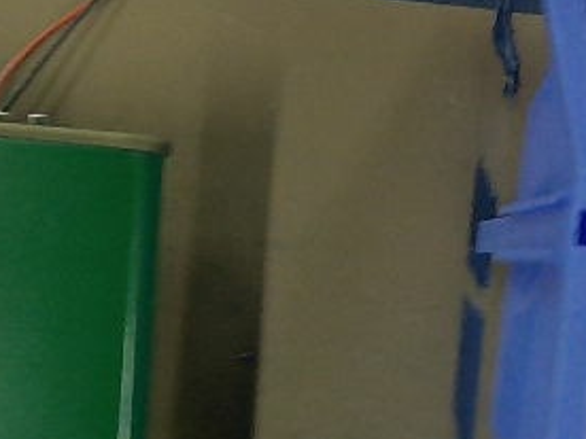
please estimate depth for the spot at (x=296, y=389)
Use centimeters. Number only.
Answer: 40.9
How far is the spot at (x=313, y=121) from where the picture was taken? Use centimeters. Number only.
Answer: 41.3
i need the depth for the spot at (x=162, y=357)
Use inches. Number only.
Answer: 16.1
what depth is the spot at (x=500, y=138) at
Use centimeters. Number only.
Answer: 41.2
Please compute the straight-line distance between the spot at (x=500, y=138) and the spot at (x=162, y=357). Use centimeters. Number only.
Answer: 16.6
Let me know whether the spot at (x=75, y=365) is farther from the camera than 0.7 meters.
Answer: no
